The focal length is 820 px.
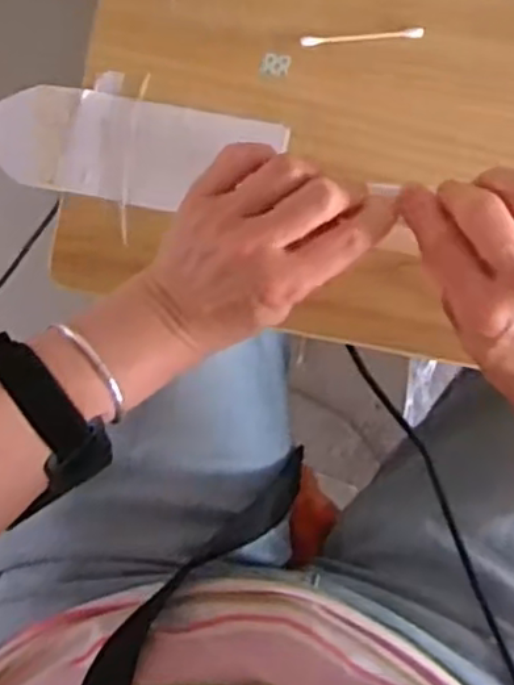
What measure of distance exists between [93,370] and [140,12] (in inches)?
9.87

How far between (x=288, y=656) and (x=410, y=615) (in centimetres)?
12.2

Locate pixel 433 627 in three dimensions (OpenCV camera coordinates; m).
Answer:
(0.104, 0.166, 0.506)

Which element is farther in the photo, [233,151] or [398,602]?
[398,602]

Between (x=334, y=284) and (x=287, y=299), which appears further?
(x=334, y=284)

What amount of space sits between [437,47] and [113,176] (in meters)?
0.224

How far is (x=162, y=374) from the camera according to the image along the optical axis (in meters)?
0.433

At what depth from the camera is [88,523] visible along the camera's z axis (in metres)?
0.508

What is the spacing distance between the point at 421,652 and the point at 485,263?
22.9 centimetres

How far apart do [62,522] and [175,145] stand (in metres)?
0.245

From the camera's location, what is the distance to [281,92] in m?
0.518

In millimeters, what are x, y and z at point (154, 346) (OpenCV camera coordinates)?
(-53, 1, 422)

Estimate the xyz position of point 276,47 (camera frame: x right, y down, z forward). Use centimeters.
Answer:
(1.3, -18.9, 51.0)

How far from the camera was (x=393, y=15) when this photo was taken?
1.660 feet

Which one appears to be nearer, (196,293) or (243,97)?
(196,293)

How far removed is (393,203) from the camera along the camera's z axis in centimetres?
42.4

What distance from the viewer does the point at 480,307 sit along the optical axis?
15.38 inches

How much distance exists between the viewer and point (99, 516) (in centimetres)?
50.7

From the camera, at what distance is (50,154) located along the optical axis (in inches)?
20.77

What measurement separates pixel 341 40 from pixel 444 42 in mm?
67

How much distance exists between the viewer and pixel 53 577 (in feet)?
1.662
